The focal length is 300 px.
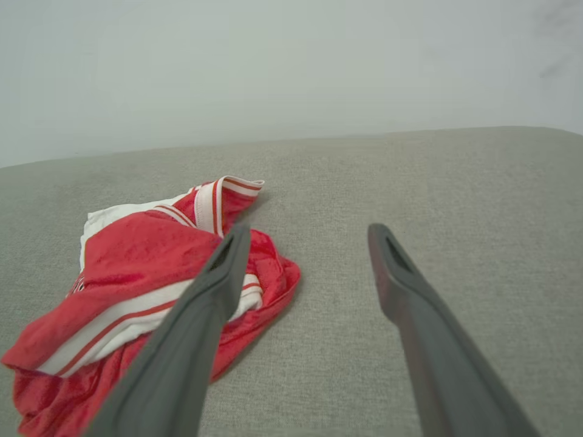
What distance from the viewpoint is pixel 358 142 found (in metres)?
0.42

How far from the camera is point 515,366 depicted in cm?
17.7

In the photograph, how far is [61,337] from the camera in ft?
0.58

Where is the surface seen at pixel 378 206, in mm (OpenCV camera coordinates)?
(88, -13, 299)

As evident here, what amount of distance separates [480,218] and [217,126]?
1.795 feet

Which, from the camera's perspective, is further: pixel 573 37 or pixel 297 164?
pixel 573 37

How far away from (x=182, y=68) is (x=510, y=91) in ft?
2.04

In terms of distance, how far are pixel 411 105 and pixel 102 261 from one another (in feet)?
1.86

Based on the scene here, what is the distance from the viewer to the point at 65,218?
368mm

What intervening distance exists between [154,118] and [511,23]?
69.9 centimetres

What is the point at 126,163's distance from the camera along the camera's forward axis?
47.8 centimetres

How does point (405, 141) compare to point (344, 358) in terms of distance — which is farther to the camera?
point (405, 141)

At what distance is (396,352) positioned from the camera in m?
0.20

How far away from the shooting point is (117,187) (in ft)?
1.34

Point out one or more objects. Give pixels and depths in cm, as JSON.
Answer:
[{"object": "garment", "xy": [143, 261], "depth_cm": 19.5}]

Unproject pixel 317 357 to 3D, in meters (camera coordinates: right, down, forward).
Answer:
(0.018, 0.094, 0.201)

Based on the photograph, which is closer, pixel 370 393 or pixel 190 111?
pixel 370 393

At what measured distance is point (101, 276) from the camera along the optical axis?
0.614 feet
